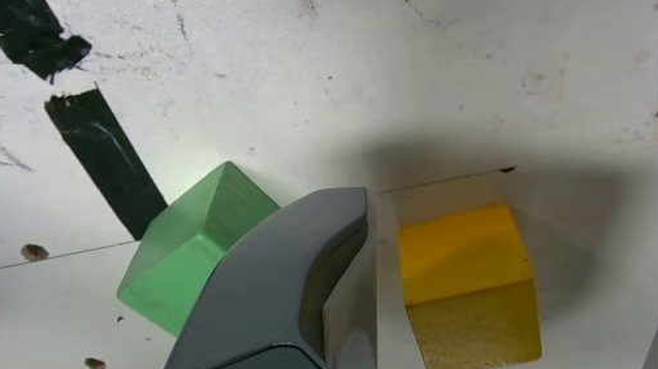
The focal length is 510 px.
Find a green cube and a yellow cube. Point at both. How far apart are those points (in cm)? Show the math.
Green cube: pixel (186, 251), depth: about 14.0 cm
Yellow cube: pixel (466, 283), depth: about 15.1 cm
Gap across the image: about 8.0 cm
Depth gap = 15.1 - 14.0 = 1.1 cm
Total distance = sqrt(gap across the image^2 + depth gap^2) = sqrt(8.0^2 + 1.1^2) = 8.1 cm
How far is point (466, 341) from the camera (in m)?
0.162
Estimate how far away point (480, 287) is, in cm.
14.8
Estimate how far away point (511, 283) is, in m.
0.146
